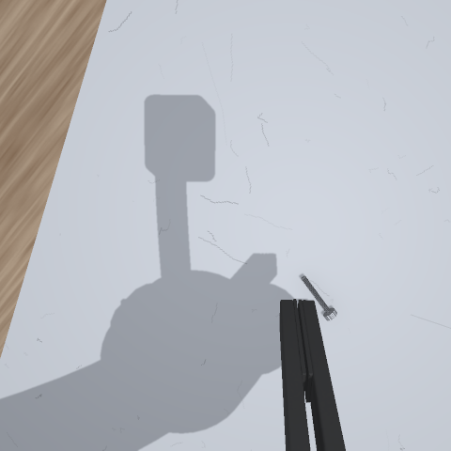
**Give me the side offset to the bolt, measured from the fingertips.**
It comes to 2.2 cm right.

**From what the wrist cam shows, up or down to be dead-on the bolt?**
Shift down.

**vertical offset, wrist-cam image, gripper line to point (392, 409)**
I'd say 9.3 cm down.

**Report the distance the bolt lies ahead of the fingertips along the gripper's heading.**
About 4.2 cm, forward only.

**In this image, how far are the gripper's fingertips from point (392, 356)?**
That's about 9.5 cm.

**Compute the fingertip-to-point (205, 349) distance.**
8.1 cm, roughly.

